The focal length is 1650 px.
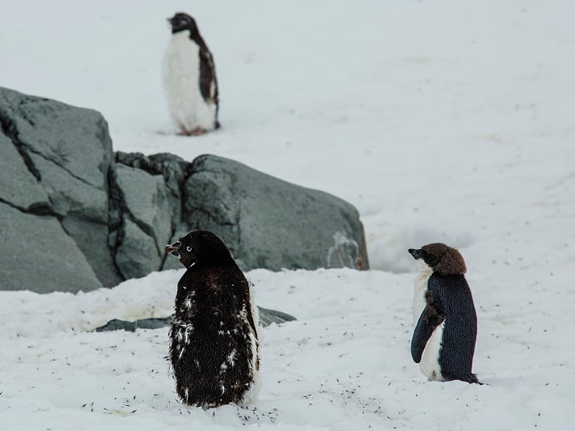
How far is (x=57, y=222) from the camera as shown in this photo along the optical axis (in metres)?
18.1

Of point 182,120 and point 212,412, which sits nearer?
point 212,412

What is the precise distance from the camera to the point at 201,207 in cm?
1967

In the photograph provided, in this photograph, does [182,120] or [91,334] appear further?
[182,120]

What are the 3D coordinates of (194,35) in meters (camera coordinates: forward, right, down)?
(30.52, -1.72, -3.34)

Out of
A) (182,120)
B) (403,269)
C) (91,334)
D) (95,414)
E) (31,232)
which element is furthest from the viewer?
(182,120)

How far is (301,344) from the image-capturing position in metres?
14.3

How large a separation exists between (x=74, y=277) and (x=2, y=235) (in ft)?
2.90

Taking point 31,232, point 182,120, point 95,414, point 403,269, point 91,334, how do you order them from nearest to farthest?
point 95,414 → point 91,334 → point 31,232 → point 403,269 → point 182,120

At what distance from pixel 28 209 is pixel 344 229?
4293 millimetres

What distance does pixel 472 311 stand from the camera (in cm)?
1168

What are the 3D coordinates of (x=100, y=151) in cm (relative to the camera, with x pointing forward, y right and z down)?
(1919, -217, -74)

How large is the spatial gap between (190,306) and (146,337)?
4520 millimetres

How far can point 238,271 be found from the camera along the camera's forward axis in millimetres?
10102

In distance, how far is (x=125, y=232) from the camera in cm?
1846

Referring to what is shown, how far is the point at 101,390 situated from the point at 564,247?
11.5 m

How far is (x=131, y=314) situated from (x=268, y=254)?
3241 mm

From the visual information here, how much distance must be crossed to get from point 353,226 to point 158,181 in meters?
2.64

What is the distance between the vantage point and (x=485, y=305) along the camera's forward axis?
16951mm

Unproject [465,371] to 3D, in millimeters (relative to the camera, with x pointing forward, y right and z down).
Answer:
(11577, 1249, 1096)

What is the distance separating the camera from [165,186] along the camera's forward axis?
19.7 metres

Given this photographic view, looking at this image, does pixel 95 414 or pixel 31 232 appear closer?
pixel 95 414

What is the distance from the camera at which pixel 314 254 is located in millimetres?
19781
